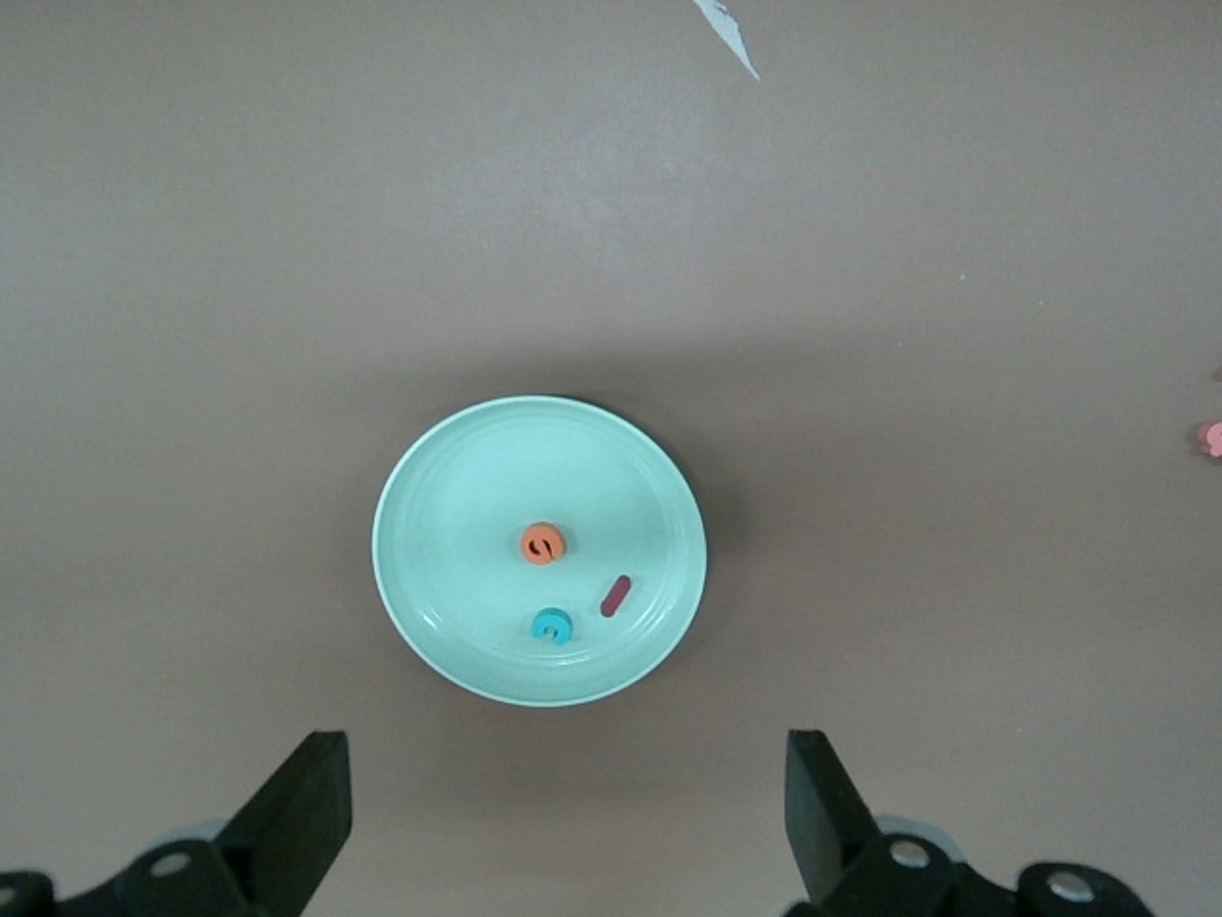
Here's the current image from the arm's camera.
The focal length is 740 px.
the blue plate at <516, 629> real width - 19.6 cm
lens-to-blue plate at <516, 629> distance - 47.1 cm
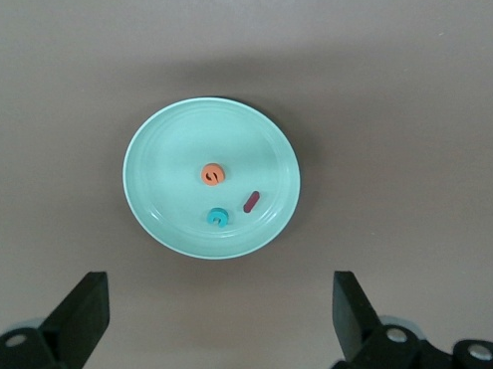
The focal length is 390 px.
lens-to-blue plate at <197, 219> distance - 46.6 cm
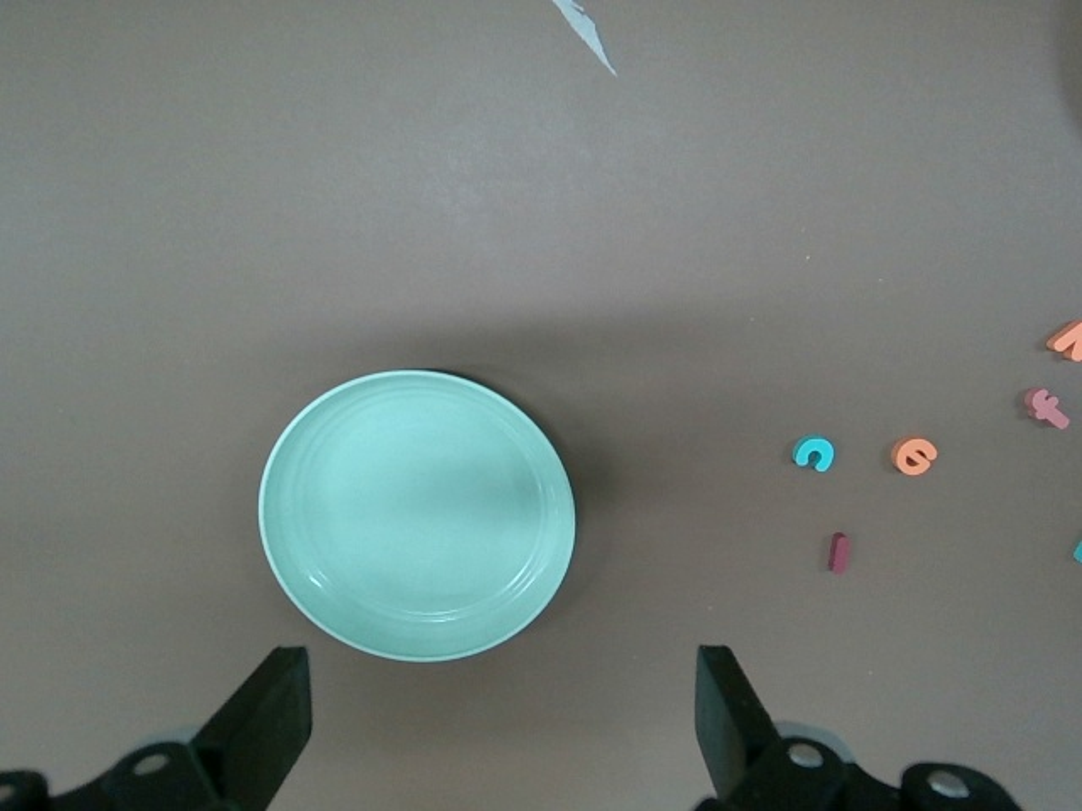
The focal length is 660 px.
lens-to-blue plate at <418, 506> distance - 42.9 cm
